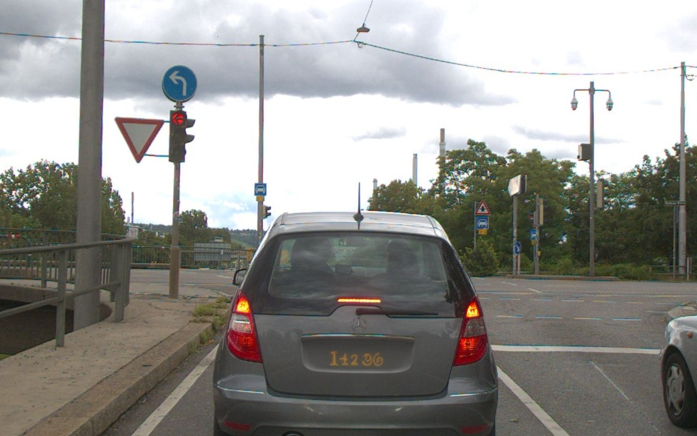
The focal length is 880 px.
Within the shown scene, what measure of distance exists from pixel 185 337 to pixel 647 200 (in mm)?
45891

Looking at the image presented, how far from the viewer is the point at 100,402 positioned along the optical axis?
6.45 meters

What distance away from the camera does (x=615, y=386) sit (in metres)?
8.46

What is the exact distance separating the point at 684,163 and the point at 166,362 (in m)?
44.4

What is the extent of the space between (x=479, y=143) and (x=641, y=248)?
1998 centimetres

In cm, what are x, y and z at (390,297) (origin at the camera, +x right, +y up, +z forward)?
(26, -47, 547)

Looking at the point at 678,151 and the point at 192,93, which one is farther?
the point at 678,151

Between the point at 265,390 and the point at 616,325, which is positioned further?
the point at 616,325

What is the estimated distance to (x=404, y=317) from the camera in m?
5.06

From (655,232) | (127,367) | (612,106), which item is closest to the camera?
(127,367)

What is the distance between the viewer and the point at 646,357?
34.5 ft

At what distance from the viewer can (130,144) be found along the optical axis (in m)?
15.1

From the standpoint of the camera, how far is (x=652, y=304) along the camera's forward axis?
18.8 m

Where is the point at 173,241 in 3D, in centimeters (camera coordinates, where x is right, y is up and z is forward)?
(-767, -99, 3860)

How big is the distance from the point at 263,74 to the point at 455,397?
42661 millimetres

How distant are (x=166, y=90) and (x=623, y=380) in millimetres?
9557

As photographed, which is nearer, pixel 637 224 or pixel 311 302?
pixel 311 302

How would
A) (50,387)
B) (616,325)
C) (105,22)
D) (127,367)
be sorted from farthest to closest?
1. (616,325)
2. (105,22)
3. (127,367)
4. (50,387)

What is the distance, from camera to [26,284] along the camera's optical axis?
54.8 ft

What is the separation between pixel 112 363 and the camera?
319 inches

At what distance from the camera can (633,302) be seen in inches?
749

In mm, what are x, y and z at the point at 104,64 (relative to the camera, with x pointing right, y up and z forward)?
(-3235, 1941, 11710)

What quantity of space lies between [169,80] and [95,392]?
30.3 ft
